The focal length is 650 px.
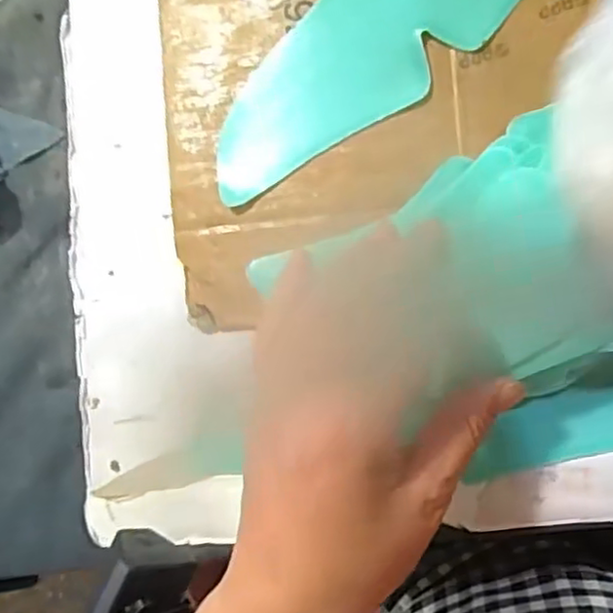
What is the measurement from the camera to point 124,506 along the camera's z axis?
1.094 ft

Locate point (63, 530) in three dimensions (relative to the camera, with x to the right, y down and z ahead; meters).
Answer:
(-0.116, 0.111, 0.337)

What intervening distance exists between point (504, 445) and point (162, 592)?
0.516 feet

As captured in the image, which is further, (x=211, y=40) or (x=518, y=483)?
(x=211, y=40)

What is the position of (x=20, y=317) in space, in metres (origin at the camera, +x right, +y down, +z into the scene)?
(-0.141, 0.006, 0.350)

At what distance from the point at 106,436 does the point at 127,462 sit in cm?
1.7

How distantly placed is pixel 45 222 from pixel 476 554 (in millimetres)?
319

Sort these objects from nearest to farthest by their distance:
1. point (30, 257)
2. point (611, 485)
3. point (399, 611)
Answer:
1. point (611, 485)
2. point (30, 257)
3. point (399, 611)

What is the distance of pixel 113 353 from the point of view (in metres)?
0.338

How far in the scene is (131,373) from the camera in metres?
0.337

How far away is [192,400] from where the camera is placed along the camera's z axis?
0.333m

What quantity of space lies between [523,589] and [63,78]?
14.54 inches

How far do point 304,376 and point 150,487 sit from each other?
0.142m

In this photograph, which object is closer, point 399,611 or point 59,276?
point 59,276

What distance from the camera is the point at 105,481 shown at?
335 mm

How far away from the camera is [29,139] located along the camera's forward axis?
0.356 m

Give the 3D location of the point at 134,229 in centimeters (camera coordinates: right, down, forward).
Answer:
(-8.3, -3.8, 34.1)

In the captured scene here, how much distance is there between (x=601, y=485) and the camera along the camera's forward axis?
0.908ft

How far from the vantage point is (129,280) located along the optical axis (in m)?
0.340

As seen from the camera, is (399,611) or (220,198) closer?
(220,198)

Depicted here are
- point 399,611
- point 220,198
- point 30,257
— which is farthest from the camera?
point 399,611

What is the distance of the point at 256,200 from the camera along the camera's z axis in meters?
0.316

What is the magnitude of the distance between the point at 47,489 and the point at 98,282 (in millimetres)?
106
